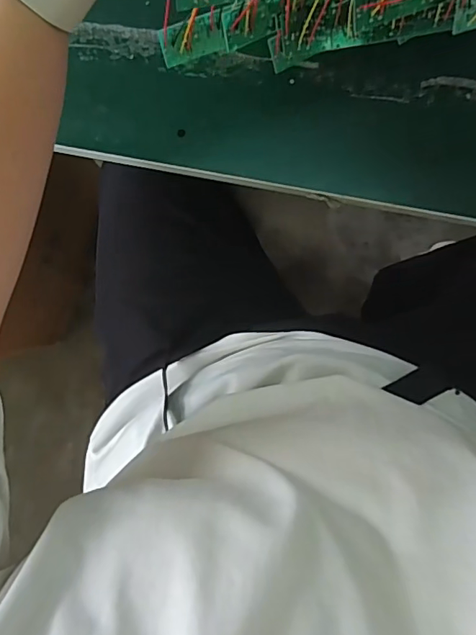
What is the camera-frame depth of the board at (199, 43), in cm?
34.7
